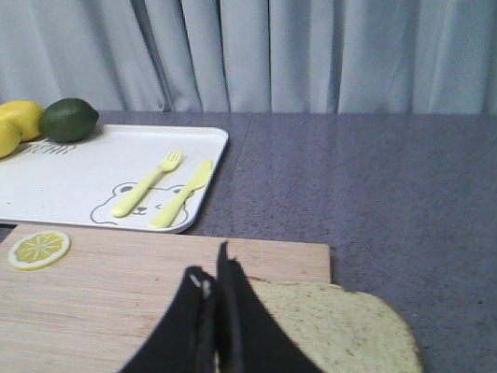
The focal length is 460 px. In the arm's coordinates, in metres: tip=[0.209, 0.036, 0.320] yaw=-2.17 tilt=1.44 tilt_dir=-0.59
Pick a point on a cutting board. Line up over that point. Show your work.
Cutting board: pixel (24, 338)
Going straight down, the gripper lands: below the picture
Error right in the picture ≈ -0.170 m
Error up in the picture ≈ 0.172 m
Picture right, in the arm's axes = (cos(yaw), sin(yaw)) = (cos(-2.17), sin(-2.17)) = (-0.564, -0.826)
Picture up, in the arm's axes = (-sin(yaw), cos(yaw)) = (0.826, -0.564)
Move = error right × picture right + error up × picture up = -0.170 × (-0.564, -0.826) + 0.172 × (0.826, -0.564) = (0.238, 0.043) m
Target = tip + move = (0.209, 0.036) + (0.238, 0.043) = (0.447, 0.079) m
Length of the move = √(0.238² + 0.043²) = 0.242 m
Lined up before the move (within 0.02 m)? 0.242 ≥ 0.02, so no
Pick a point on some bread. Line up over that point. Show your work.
Bread: pixel (350, 333)
Going straight down, the gripper lands: below the picture
Error right in the picture ≈ 0.077 m
Error up in the picture ≈ 0.147 m
Picture right, in the arm's axes = (cos(yaw), sin(yaw)) = (cos(-2.17), sin(-2.17)) = (-0.564, -0.826)
Picture up, in the arm's axes = (-sin(yaw), cos(yaw)) = (0.826, -0.564)
Move = error right × picture right + error up × picture up = 0.077 × (-0.564, -0.826) + 0.147 × (0.826, -0.564) = (0.078, -0.147) m
Target = tip + move = (0.209, 0.036) + (0.078, -0.147) = (0.287, -0.111) m
Length of the move = √(0.078² + (-0.147)²) = 0.166 m
Lined up before the move (within 0.02 m)? 0.166 ≥ 0.02, so no
